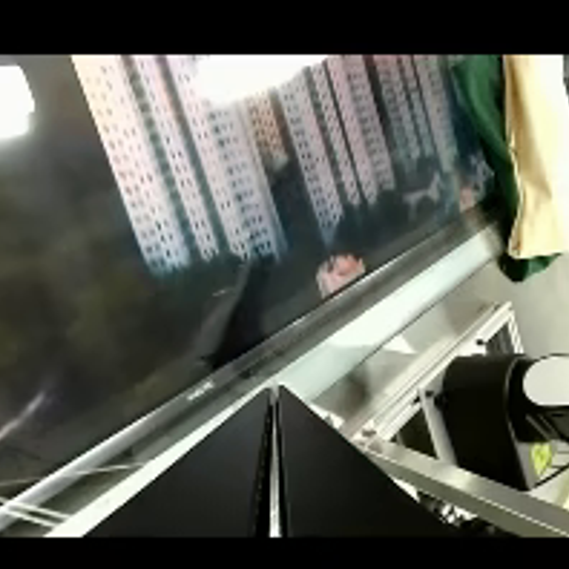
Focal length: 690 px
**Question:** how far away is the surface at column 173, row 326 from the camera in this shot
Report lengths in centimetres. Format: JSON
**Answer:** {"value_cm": 51.2}

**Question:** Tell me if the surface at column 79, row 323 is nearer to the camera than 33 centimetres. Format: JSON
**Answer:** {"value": false}

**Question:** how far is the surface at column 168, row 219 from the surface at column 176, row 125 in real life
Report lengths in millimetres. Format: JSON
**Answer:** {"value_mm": 75}

